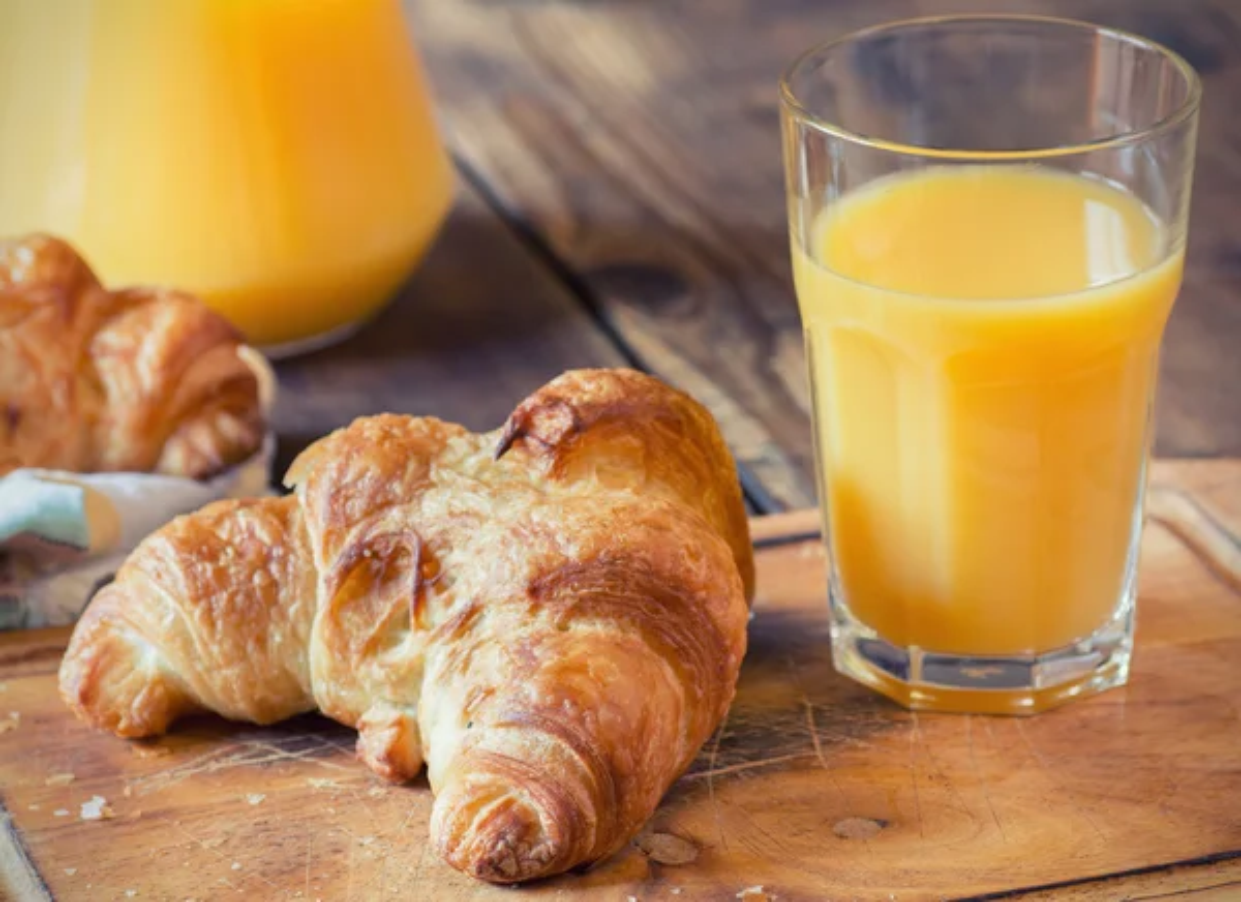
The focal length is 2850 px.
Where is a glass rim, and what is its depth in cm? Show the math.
Location: (1020, 154)
Edge pixels: (780, 92), (1198, 92)
Size in the image = 1198 − 780 = 418 px
Actual size ≈ 8.0 cm
Distance from the camera = focal length × actual size ÷ size in the image = 2850 × 8.0 ÷ 418 = 54.5 cm
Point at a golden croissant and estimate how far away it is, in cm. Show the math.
Location: (464, 613)
Edge pixels: (73, 638), (749, 594)
Size in the image = √((749 − 73)² + (638 − 594)²) = 677 px
Actual size ≈ 12.8 cm
Distance from the camera = focal length × actual size ÷ size in the image = 2850 × 12.8 ÷ 677 = 53.9 cm
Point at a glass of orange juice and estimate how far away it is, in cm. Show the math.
Location: (987, 340)
Edge pixels: (981, 706), (993, 17)
Size in the image = √((993 − 981)² + (706 − 17)²) = 689 px
Actual size ≈ 13.4 cm
Distance from the camera = focal length × actual size ÷ size in the image = 2850 × 13.4 ÷ 689 = 55.4 cm
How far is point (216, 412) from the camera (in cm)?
65.1
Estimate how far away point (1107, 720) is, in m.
0.557
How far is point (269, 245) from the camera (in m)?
0.698
